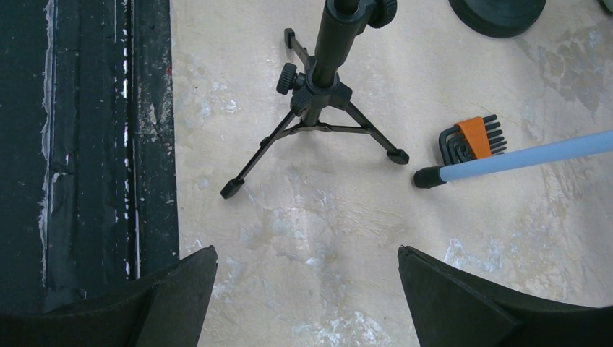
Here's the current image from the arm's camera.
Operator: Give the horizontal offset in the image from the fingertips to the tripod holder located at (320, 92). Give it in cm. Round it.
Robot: About 1 cm to the right.
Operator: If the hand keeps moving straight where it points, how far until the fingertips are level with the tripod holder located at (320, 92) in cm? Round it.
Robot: 10 cm.
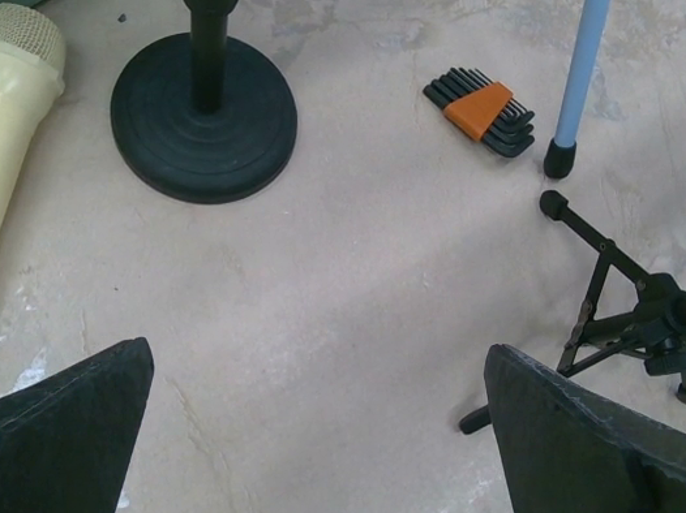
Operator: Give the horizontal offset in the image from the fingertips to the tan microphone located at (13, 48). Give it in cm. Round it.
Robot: About 16 cm to the left.
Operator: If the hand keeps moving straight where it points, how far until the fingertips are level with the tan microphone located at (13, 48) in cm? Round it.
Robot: 19 cm.
